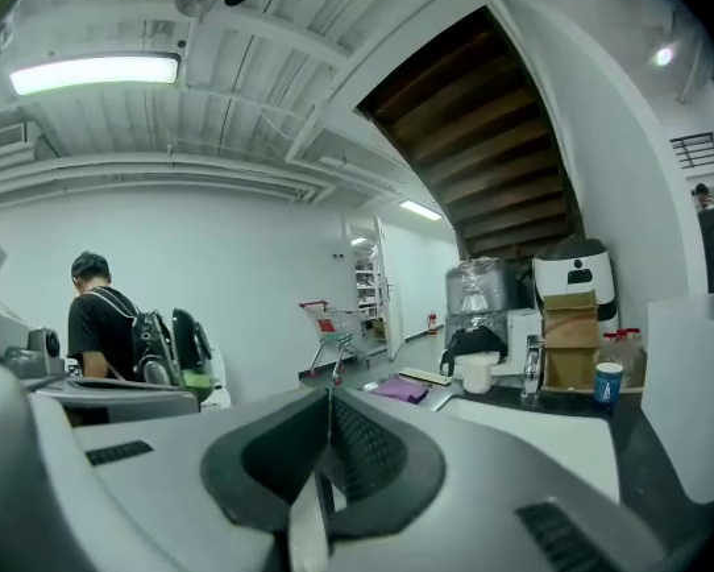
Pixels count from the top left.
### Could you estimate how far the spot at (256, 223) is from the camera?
201cm

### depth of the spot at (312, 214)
253cm

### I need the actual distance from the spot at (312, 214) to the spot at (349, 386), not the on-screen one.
215cm

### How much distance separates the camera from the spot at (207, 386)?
59cm

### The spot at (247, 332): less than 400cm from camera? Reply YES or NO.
YES

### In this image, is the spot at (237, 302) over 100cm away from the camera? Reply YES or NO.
YES

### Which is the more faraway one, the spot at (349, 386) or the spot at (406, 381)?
the spot at (349, 386)

